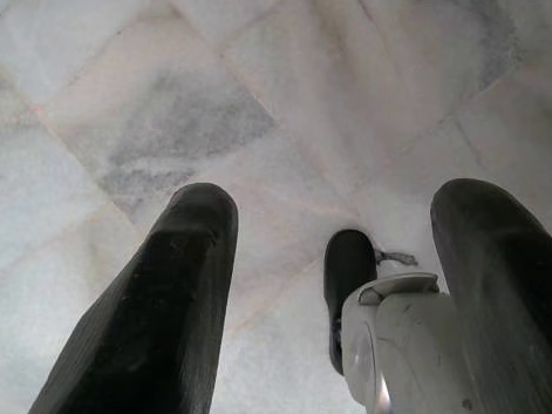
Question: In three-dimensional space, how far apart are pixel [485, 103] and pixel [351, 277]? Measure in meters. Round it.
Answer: 0.31 m

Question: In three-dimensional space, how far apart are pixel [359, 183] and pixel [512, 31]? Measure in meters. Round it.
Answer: 0.30 m

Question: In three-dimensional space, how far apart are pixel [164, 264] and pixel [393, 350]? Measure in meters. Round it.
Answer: 0.21 m

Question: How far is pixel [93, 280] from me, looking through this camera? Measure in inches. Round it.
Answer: 28 in

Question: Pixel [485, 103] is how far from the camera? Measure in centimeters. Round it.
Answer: 65 cm

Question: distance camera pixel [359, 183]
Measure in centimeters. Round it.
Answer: 66 cm

